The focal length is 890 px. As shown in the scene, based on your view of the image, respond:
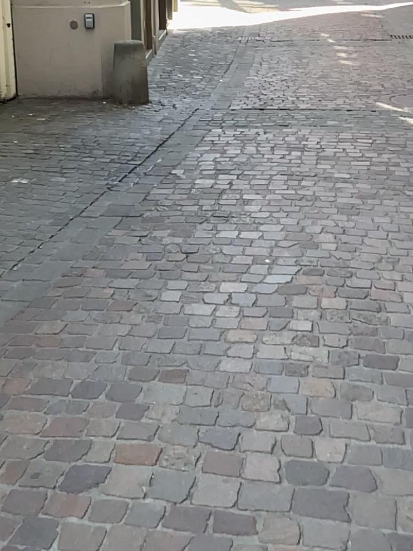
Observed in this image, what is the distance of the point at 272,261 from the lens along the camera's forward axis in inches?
153

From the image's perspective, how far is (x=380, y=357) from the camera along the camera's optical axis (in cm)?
301

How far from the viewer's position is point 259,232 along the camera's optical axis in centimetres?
429

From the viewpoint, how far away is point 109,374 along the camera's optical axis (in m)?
2.91

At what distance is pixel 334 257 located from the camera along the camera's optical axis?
12.9 ft

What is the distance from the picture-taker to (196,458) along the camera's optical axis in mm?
2442

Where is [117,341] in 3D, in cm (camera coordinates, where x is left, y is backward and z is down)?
(31, -315, 23)

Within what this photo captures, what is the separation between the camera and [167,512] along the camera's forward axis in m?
2.22

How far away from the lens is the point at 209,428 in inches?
102

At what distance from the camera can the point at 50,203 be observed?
4780 mm
